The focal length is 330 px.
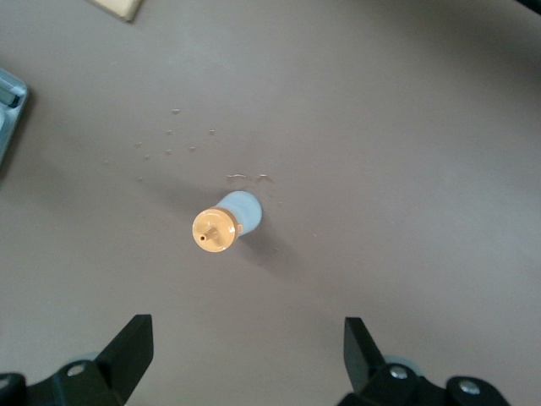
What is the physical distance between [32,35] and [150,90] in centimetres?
22.7

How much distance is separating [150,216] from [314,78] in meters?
0.360

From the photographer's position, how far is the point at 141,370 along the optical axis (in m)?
0.136

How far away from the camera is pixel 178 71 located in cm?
53.2

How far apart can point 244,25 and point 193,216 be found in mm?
319

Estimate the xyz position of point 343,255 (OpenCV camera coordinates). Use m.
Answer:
(0.116, 0.083, 0.538)

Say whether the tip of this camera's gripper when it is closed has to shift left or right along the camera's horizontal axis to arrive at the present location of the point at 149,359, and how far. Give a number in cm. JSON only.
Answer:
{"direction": "left", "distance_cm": 4.5}

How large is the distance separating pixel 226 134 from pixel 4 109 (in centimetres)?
38.1

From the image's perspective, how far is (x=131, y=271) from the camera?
58.5cm

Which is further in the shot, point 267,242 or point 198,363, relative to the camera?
point 198,363

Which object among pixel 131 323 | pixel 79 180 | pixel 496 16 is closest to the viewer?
pixel 131 323

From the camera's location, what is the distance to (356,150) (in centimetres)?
51.6

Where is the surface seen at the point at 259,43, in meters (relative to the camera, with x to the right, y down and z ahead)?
(-0.021, -0.253, 0.513)

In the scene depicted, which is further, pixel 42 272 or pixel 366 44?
pixel 42 272

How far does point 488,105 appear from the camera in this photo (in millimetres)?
487

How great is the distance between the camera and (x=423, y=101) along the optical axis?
0.496m

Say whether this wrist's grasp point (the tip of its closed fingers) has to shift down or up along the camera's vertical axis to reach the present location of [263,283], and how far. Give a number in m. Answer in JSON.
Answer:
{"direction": "down", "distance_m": 0.076}

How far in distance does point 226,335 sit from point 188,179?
28.2 cm

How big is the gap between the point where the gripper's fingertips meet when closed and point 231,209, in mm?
271

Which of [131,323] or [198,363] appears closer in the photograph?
[131,323]

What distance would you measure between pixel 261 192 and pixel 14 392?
0.456 metres

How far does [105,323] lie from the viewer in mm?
603

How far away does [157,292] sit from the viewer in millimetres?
583

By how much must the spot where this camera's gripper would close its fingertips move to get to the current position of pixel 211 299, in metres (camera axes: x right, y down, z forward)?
(-0.096, 0.108, 0.410)

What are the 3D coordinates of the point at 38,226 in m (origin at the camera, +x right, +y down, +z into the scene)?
(-0.430, 0.040, 0.595)

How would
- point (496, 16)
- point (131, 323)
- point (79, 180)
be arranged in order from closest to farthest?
1. point (131, 323)
2. point (496, 16)
3. point (79, 180)

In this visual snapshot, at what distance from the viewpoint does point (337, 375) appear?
56.4 cm
